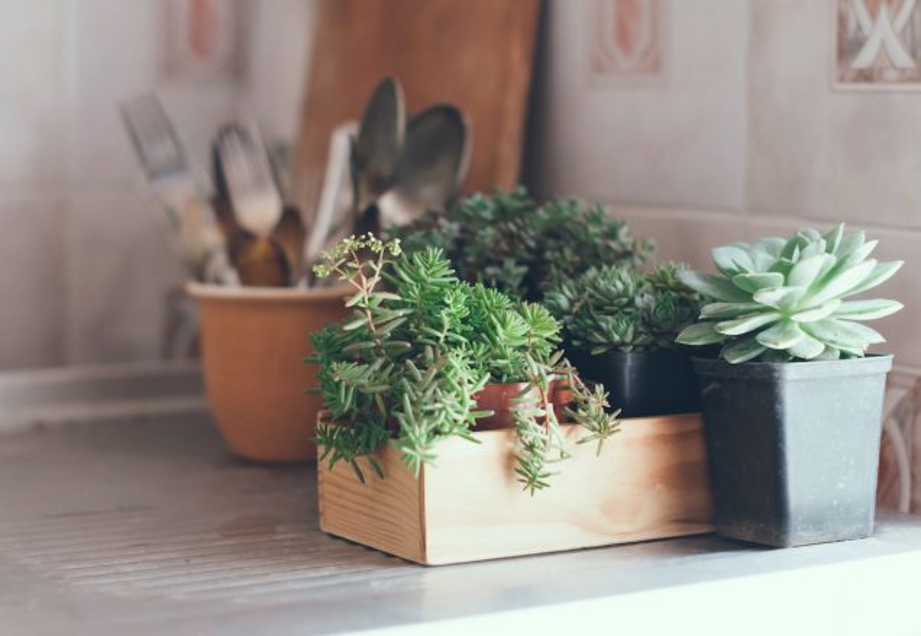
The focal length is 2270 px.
| less depth (the fork located at <177, 189> vs the wooden planter box located at <517, 519>) | wooden planter box |
| distance between the black plastic pot located at <794, 448> and the wooden planter box located at <517, 519> (m) | 0.14 |
| the green sedum plant located at <436, 362> depth value (m) | 1.07 |
| measured depth of the black plastic pot located at <794, 448> (m) | 1.09 |
| farther of point <52, 403> and the terracotta pot located at <264, 365> | point <52, 403> |
| the fork located at <177, 189>–the green sedum plant located at <436, 362> distance (m) | 0.42 |
